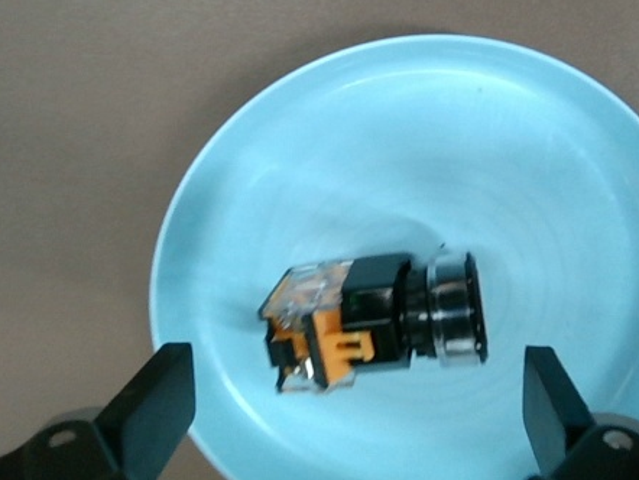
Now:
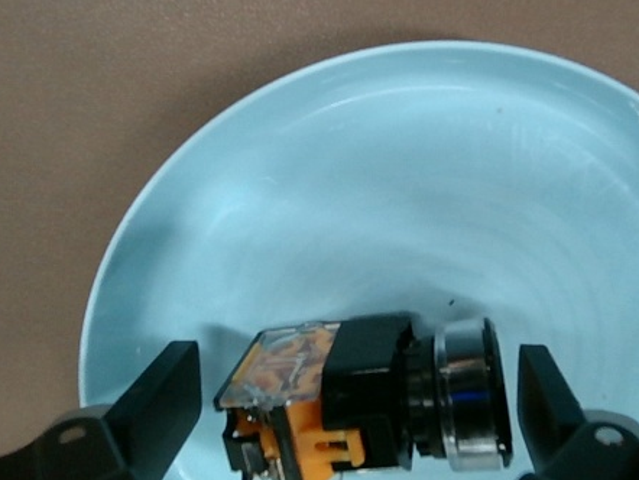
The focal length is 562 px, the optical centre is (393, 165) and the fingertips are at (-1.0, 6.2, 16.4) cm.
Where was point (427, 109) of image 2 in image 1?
[422, 89]
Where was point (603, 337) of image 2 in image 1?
[566, 275]
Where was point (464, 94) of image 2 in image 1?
[452, 77]
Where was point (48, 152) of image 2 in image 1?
[120, 125]
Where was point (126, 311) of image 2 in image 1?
[185, 253]
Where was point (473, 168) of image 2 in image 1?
[459, 136]
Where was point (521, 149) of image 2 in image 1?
[497, 121]
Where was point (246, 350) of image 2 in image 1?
[279, 280]
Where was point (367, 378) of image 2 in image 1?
[376, 296]
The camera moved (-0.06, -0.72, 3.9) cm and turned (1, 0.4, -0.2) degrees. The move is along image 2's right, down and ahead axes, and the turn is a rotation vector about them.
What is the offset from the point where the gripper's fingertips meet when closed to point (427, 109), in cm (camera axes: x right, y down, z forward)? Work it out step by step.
Same point in image 1: (422, 89)
Lens distortion: small, but the point shifts too little to triangulate reliably
Estimated depth: about 14.7 cm
Right of the camera = (x - centre x) * depth / focal length = (427 - 393) * 14.7 / 562 = 0.9 cm
Down from the camera = (y - centre y) * depth / focal length = (109 - 165) * 14.7 / 562 = -1.5 cm
From the fingertips = (right, down, depth) - fingertips = (0.9, -1.5, 14.7) - (-1.0, 6.2, 16.4) = (1.9, -7.7, -1.7) cm
Between the fingers? no
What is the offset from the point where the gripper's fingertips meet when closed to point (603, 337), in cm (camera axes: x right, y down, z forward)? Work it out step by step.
Same point in image 1: (566, 275)
Lens distortion: small
Without the rotation = (566, 275) rotated by (-1, -0.4, 0.2) degrees = (562, 286)
Parallax in y = 286 - 337 = -51 px
Pixels from centre = 286 - 165 = 121 px
Depth = (focal length * move down - pixels from centre * move ahead) / parallax = (562 * (-0.72) - 121 * 3.9) / (-51) = (-404.64 - 471.9) / (-51) = -876.54 / (-51) = 17.2 cm
Right of the camera = (x - centre x) * depth / focal length = (603 - 393) * 17.2 / 562 = 6.4 cm
Down from the camera = (y - centre y) * depth / focal length = (337 - 165) * 17.2 / 562 = 5.3 cm
From the fingertips = (right, down, depth) - fingertips = (6.4, 5.3, 17.2) - (-1.0, 6.2, 16.4) = (7.4, -0.9, 0.8) cm
Between the fingers? no
